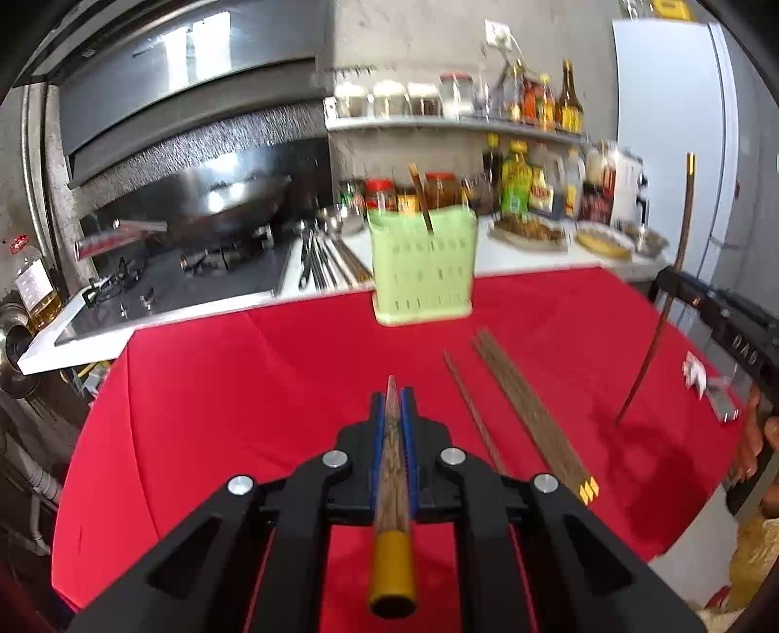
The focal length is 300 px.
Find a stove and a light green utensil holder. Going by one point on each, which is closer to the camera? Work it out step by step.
Stove: pixel (150, 291), depth ≈ 48.1 cm
Light green utensil holder: pixel (423, 273), depth ≈ 37.8 cm
Comparison: 37.8 < 48.1
Closer: light green utensil holder
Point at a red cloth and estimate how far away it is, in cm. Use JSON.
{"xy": [252, 392], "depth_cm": 31.9}
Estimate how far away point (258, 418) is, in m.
0.29
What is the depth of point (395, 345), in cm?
37.7
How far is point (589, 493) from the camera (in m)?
0.20
